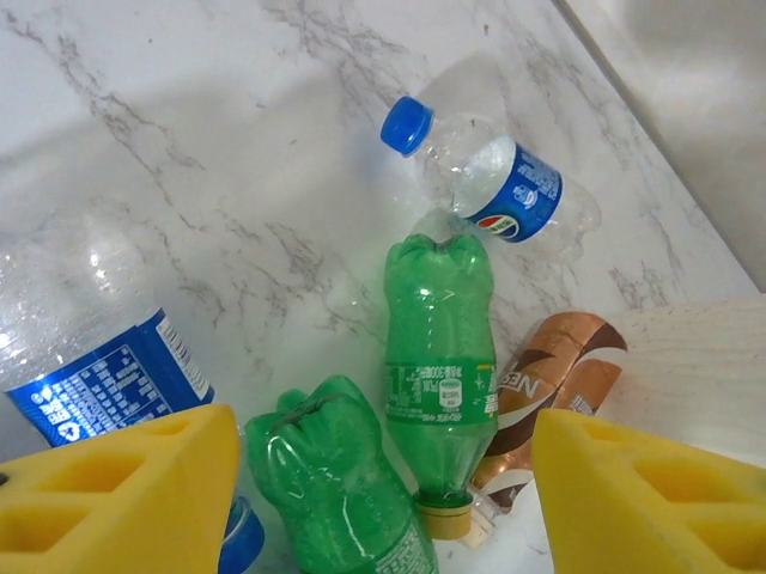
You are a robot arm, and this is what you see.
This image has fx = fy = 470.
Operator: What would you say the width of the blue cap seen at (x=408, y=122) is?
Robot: 2.5 cm.
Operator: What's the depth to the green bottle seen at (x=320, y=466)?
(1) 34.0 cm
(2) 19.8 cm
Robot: (2)
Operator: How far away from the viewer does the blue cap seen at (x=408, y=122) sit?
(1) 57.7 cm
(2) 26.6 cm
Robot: (2)
